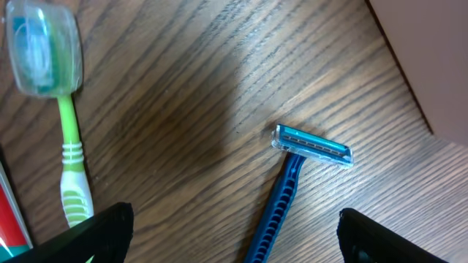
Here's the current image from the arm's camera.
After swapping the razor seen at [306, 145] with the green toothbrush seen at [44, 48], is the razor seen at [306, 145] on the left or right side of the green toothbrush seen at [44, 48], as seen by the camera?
left
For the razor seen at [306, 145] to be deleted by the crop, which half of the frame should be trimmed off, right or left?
right
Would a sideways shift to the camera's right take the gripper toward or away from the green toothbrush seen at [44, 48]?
away from
